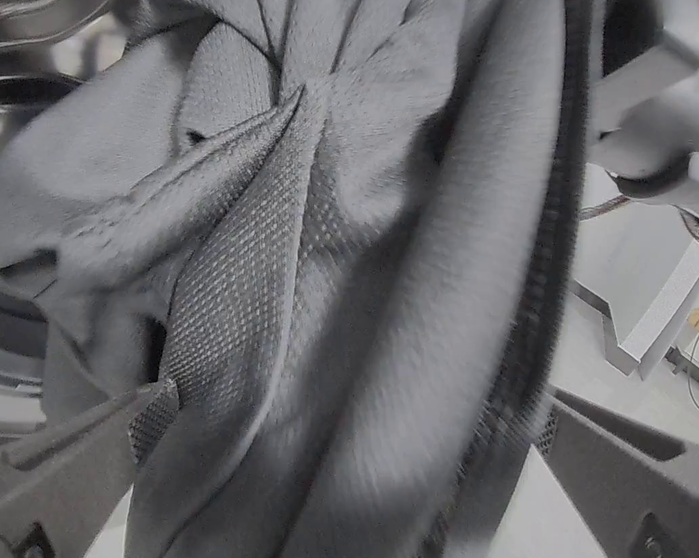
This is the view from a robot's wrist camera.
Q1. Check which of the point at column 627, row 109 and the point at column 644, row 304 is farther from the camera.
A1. the point at column 644, row 304

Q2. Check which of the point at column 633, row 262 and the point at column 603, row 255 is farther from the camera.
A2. the point at column 603, row 255

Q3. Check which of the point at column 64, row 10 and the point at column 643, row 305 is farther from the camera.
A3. the point at column 643, row 305

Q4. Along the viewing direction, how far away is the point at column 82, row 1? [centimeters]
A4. about 22 cm

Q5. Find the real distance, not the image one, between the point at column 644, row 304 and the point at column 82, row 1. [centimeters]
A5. about 216 cm

